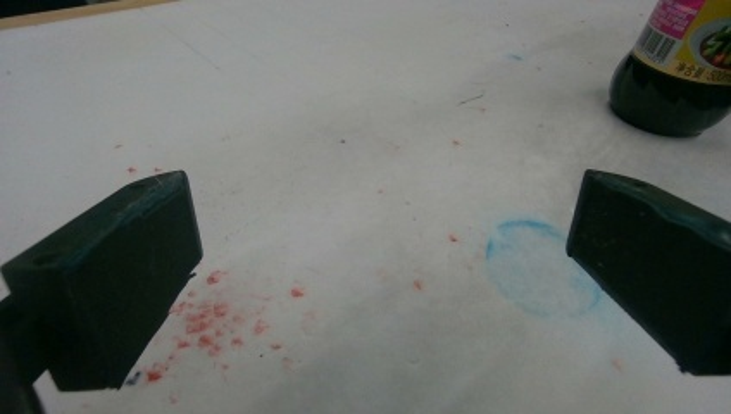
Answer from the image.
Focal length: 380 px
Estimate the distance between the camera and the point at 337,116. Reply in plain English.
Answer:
Roughly 227 millimetres from the viewpoint.
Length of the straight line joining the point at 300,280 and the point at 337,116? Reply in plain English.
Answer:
Just about 117 millimetres.
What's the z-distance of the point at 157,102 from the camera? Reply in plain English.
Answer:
Roughly 229 millimetres.
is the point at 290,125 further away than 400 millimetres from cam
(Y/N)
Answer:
N
